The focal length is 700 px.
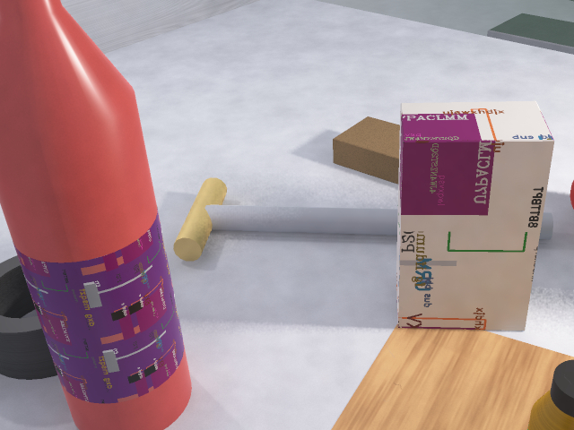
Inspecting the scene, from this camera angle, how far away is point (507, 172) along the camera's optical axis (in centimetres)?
47.4

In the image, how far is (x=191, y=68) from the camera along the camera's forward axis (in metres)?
1.076

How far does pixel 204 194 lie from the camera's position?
27.70 inches

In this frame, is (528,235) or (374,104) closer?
(528,235)

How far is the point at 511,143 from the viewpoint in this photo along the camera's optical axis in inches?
18.20

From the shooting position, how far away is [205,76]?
1045mm

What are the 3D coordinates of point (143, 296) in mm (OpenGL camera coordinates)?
(-88, -50, -431)

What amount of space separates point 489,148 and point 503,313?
0.144 metres

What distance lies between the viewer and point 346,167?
2.572 feet

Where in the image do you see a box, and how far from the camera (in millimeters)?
(469, 212), 494 millimeters

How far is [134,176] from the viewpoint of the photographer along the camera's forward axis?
398mm

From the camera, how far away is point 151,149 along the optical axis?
855mm

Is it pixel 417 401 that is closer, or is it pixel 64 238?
pixel 64 238

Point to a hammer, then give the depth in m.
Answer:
(283, 219), 0.668 m

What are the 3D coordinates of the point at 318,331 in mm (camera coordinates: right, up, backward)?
(25, -94, -563)

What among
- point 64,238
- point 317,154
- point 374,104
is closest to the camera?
point 64,238

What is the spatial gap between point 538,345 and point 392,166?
267mm

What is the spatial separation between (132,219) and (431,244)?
223 millimetres

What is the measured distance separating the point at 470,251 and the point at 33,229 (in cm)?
30.1
